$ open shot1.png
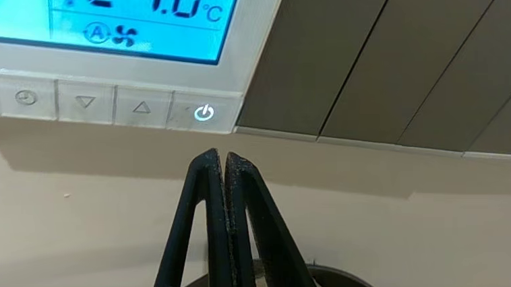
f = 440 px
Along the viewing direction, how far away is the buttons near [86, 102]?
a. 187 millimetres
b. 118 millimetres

b.

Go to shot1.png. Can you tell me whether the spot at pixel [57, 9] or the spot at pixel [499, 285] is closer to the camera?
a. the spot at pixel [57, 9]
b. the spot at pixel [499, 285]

a.

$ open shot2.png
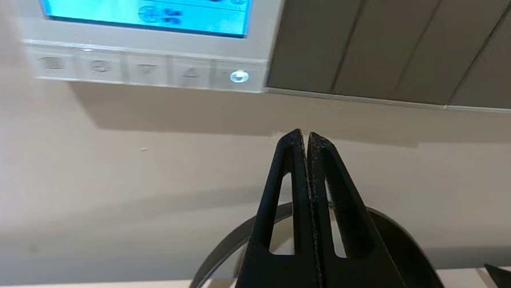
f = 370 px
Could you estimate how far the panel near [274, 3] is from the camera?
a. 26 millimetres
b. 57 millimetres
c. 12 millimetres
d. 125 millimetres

d.

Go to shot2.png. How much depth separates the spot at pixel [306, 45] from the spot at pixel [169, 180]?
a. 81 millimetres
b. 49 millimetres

a.

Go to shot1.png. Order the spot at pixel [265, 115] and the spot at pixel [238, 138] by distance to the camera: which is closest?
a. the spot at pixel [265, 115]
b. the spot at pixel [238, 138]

a.

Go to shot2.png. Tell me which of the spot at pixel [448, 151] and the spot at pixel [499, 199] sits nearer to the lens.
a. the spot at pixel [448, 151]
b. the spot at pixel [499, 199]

a.

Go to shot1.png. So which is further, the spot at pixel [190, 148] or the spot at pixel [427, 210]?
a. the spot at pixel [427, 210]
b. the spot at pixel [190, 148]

a.

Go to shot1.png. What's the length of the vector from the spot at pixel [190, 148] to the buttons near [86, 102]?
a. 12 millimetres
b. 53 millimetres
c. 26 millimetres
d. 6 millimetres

b.

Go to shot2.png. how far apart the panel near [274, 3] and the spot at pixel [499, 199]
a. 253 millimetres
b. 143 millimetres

a.

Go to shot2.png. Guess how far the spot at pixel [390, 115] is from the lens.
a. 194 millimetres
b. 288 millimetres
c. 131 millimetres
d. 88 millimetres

a.

